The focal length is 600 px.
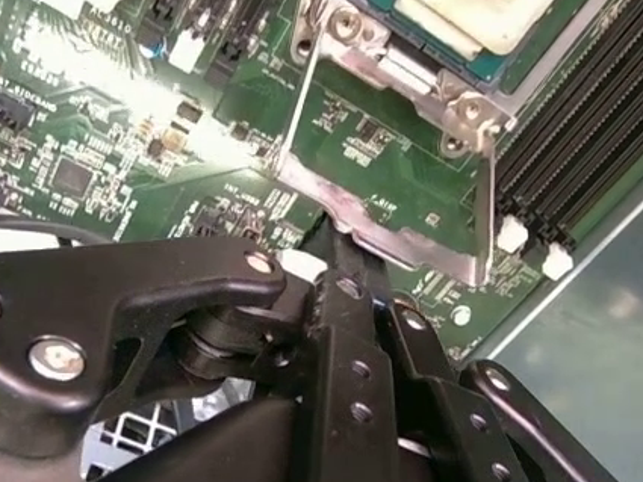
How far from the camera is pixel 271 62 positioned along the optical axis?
0.18m

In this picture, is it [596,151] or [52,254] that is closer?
[52,254]

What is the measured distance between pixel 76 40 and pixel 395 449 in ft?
0.50

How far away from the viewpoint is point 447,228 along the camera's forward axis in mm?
212

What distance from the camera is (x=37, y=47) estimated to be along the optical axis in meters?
0.17

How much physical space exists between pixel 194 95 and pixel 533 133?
0.347 ft

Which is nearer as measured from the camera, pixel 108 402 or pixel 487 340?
pixel 108 402

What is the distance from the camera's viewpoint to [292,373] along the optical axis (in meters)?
0.10

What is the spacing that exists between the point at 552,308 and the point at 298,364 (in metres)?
0.15

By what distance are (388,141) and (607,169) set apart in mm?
74

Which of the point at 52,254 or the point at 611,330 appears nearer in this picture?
the point at 52,254

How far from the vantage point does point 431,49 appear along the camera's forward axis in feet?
0.58

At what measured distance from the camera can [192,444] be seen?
0.07 meters

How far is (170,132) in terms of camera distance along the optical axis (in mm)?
188

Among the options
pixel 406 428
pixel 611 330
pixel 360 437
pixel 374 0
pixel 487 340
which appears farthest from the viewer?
pixel 487 340

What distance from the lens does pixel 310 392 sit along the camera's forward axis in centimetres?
8.5

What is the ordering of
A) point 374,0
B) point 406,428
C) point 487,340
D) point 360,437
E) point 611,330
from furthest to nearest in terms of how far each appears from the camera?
point 487,340
point 611,330
point 374,0
point 406,428
point 360,437

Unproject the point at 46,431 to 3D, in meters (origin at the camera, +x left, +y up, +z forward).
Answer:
(0.030, -0.021, 0.064)

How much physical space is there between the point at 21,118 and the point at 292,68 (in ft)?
0.28

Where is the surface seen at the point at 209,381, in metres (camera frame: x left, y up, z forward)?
(0.020, -0.026, 0.107)

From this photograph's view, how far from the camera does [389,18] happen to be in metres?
0.17

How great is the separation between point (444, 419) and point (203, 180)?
0.13 meters

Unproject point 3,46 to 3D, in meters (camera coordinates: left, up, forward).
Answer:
(0.092, 0.057, 0.174)
